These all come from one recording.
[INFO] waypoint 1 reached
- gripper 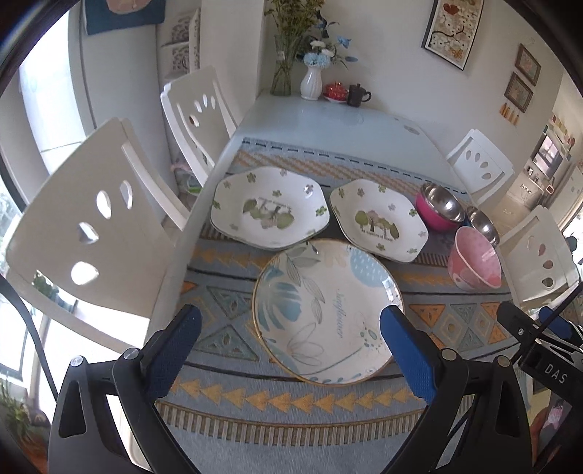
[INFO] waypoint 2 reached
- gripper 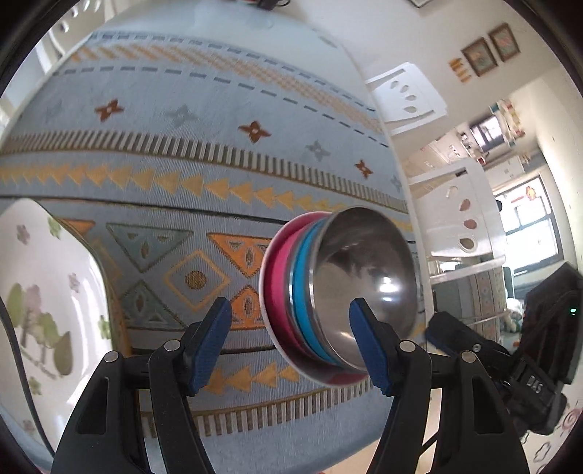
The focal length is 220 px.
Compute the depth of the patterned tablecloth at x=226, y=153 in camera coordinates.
233 mm

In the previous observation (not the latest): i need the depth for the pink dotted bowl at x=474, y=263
353 mm

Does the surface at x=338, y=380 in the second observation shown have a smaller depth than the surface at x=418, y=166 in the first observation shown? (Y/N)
Y

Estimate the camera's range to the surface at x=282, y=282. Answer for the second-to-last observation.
294 mm

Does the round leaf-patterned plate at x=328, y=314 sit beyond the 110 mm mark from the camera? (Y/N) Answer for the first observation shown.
Y

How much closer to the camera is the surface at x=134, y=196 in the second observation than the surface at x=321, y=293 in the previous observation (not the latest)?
124 mm

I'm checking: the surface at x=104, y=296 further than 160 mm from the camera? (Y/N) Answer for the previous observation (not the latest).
Y

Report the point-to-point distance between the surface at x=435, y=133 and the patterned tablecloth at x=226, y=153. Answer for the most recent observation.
1696 mm

